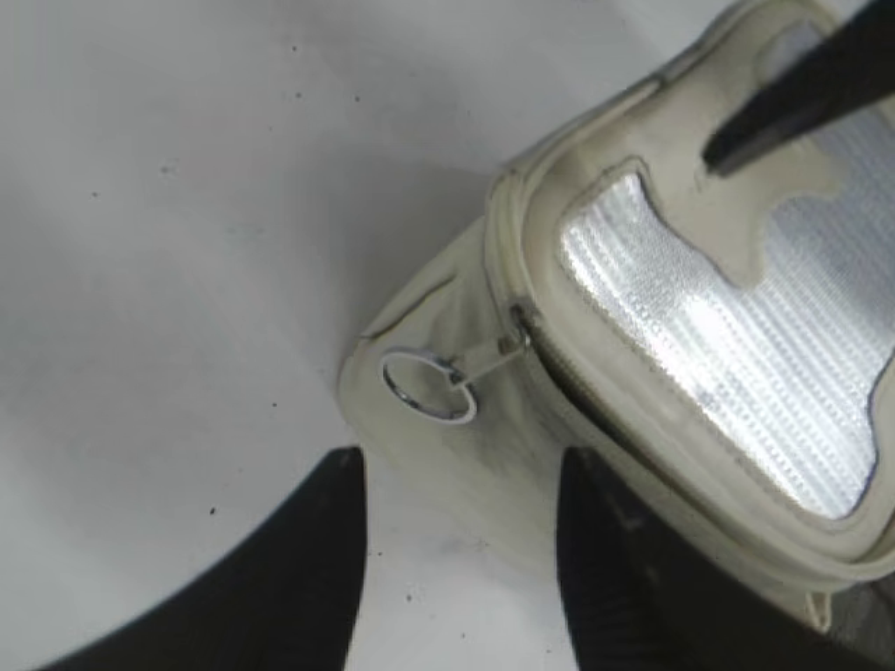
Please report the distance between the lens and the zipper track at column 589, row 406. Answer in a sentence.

The zipper track at column 589, row 406 appears at a camera distance of 15.9 centimeters.

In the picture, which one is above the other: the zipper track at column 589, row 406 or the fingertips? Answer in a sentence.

The zipper track at column 589, row 406 appears above the fingertips in the picture.

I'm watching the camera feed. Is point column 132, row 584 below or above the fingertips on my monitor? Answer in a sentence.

Point column 132, row 584 appears below the fingertips in the image.

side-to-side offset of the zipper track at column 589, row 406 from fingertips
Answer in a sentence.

Relative to the jaws, the side-to-side position of the zipper track at column 589, row 406 is 3.0 centimeters right.

